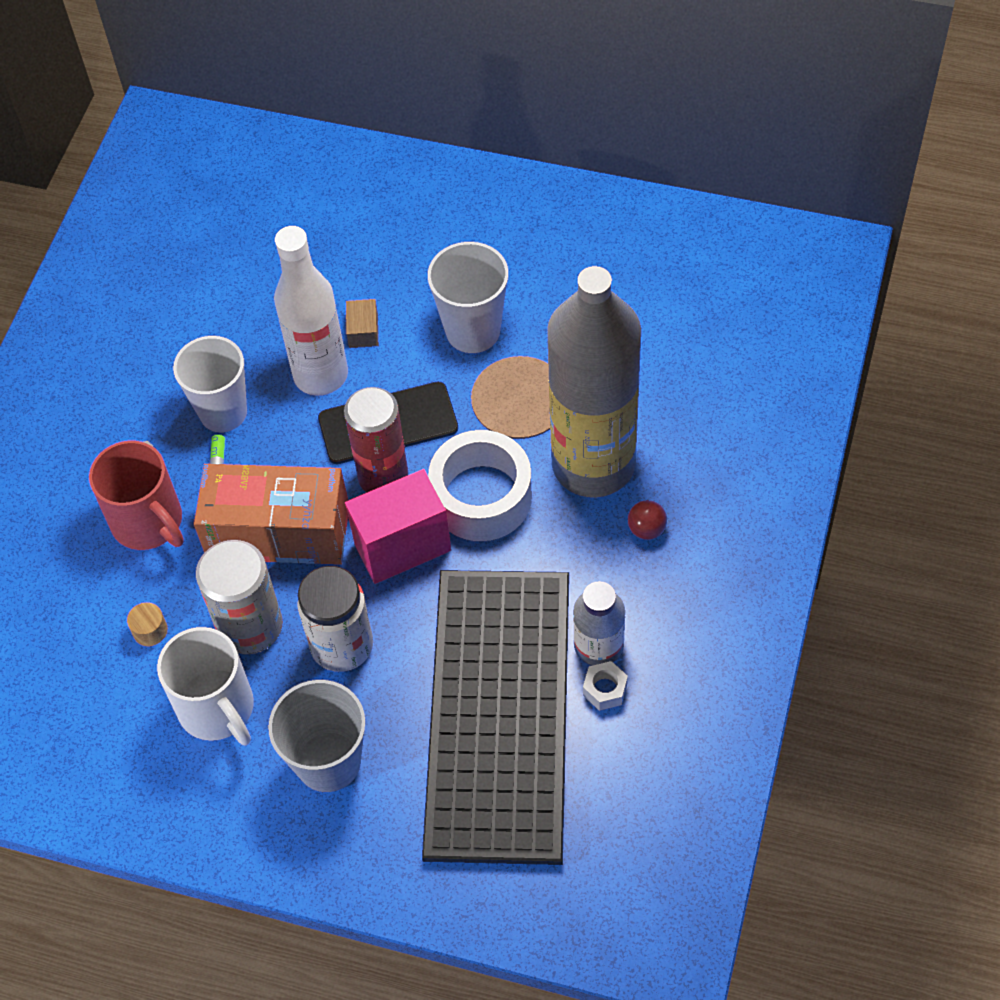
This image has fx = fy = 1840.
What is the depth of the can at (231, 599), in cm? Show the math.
True span ≈ 6.5 cm
Edges: (207, 608), (272, 586)
Span in the image = √((272 − 207)² + (608 − 586)²) = 69 px
Distance = focal length × true span / span in the image = 1840 × 6.5 / 69 = 173.3 cm
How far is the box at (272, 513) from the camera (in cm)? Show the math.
True span ≈ 15.0 cm
Edges: (196, 510), (347, 516)
Span in the image = √((347 − 196)² + (516 − 510)²) = 151 px
Distance = focal length × true span / span in the image = 1840 × 15.0 / 151 = 182.8 cm
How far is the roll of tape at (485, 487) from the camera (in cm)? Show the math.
True span ≈ 11.3 cm
Edges: (465, 433), (503, 535)
Span in the image = √((503 − 465)² + (535 − 433)²) = 109 px
Distance = focal length × true span / span in the image = 1840 × 11.3 / 109 = 190.8 cm
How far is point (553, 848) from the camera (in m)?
1.69
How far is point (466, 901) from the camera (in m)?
1.69
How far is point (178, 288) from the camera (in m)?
2.06
